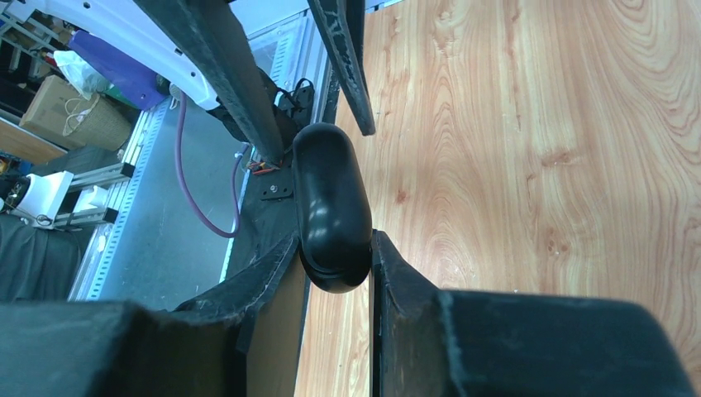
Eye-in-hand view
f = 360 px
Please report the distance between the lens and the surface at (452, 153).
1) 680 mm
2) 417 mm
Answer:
2
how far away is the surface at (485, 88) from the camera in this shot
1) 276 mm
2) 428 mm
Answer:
2
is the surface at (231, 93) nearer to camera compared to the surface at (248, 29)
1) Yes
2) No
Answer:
1
